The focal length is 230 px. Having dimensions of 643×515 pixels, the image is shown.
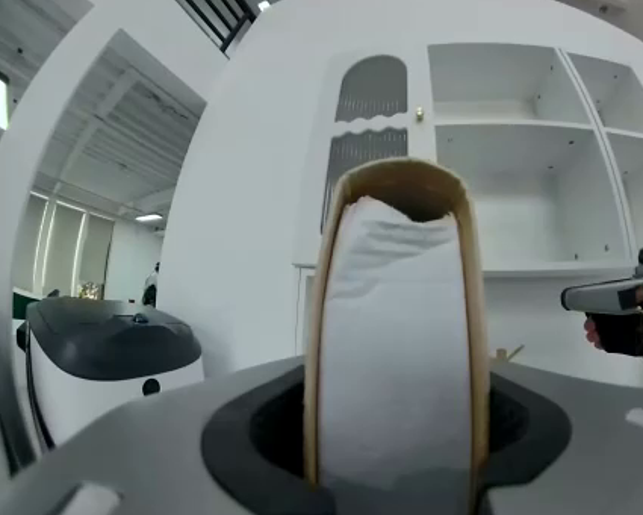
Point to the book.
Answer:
(398, 333)

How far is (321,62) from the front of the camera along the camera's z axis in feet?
3.134

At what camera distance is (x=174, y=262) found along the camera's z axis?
116.2 cm

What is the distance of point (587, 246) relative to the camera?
0.306 metres

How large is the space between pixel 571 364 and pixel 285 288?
936mm

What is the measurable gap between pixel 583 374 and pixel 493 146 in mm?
702

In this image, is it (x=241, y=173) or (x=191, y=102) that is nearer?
(x=241, y=173)

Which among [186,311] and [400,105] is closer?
[400,105]

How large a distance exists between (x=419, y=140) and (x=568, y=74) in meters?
0.488

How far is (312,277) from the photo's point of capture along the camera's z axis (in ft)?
1.597

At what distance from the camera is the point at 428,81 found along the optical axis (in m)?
0.410

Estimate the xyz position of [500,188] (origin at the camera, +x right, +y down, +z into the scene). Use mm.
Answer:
(508, -204, 511)

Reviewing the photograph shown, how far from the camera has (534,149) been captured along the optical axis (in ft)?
1.193

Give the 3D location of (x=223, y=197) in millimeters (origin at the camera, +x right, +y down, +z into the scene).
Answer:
(-463, -269, 1053)

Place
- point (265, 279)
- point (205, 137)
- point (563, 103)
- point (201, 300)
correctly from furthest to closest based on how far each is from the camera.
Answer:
point (205, 137) > point (201, 300) > point (265, 279) > point (563, 103)

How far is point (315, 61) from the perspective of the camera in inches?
38.45

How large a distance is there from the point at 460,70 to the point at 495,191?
399 millimetres

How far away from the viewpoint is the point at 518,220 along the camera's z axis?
1.569ft
